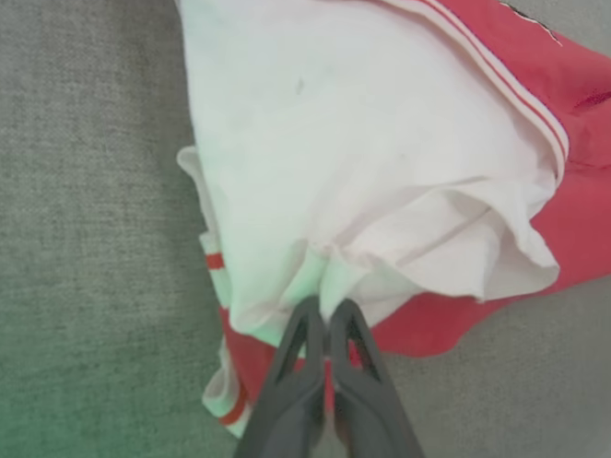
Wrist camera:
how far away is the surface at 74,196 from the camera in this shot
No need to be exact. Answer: roughly 0.12 metres
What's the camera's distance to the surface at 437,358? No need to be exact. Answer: roughly 0.18 metres
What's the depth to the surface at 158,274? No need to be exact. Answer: roughly 0.13 metres
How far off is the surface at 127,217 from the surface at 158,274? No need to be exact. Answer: roughly 0.02 metres
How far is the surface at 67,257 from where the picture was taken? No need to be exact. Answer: roughly 0.12 metres
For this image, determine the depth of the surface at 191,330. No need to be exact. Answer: roughly 0.13 metres
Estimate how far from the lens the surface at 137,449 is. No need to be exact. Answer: roughly 0.12 metres
